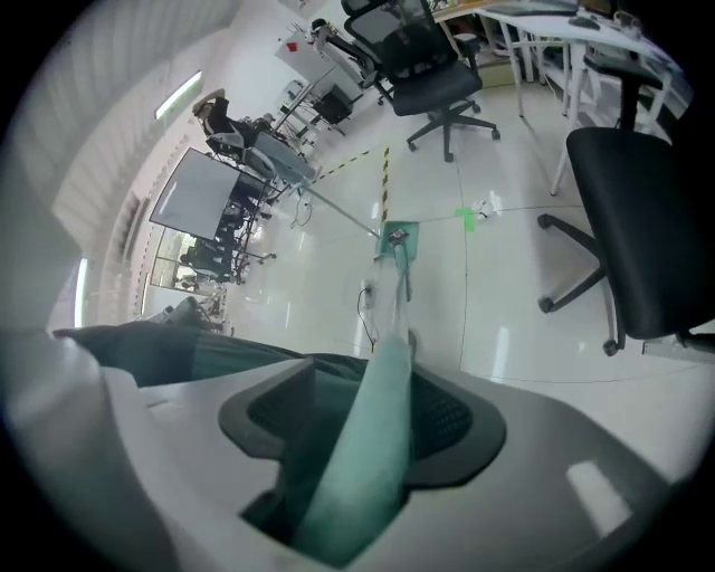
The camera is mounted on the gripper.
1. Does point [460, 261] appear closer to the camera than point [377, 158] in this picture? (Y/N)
Y.
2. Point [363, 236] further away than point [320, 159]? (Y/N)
N.
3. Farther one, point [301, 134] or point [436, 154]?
point [301, 134]
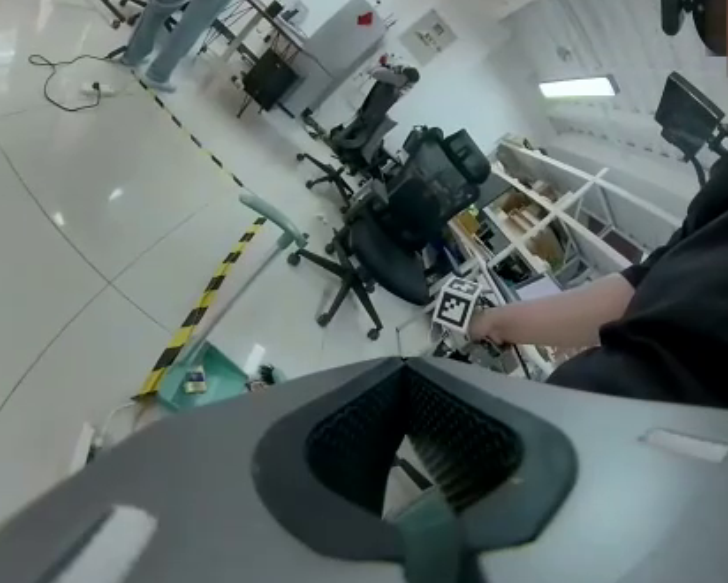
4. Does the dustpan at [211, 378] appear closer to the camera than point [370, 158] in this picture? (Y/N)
Y.
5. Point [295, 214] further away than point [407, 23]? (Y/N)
N.
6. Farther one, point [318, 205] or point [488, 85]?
point [488, 85]
